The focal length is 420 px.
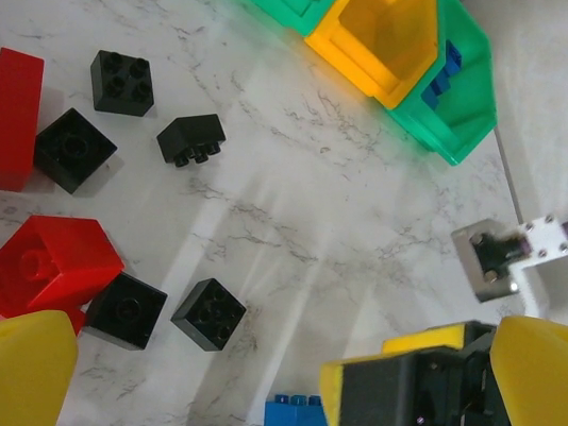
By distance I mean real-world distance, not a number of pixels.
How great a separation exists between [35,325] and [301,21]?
343 mm

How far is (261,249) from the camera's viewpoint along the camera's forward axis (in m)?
0.310

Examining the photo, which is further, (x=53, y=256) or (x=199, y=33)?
(x=199, y=33)

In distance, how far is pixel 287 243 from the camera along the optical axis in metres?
0.327

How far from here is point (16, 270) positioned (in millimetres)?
182

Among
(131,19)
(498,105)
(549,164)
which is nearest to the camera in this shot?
(131,19)

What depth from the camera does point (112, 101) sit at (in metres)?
0.248

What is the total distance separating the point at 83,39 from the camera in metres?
0.260

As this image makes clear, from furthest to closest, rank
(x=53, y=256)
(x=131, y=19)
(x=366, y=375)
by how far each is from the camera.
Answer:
(x=131, y=19) > (x=366, y=375) > (x=53, y=256)

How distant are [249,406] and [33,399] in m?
0.213

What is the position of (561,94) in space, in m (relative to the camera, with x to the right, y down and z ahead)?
(0.437, -0.188, 0.652)

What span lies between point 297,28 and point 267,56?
0.117 feet

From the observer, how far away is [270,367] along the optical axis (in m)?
0.288

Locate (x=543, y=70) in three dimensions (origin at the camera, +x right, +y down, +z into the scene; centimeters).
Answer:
(42.2, -23.2, 67.2)

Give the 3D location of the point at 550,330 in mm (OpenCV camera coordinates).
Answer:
(54, 24, 85)

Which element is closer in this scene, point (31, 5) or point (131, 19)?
point (31, 5)

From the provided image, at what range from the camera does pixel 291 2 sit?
0.352m

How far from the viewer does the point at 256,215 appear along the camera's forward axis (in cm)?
31.5

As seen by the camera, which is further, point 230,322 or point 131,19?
point 131,19

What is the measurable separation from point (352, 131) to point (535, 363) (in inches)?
14.06

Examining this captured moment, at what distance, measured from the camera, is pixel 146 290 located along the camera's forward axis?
22.3cm

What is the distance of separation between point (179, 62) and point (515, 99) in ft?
2.045

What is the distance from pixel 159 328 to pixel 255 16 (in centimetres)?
28.2
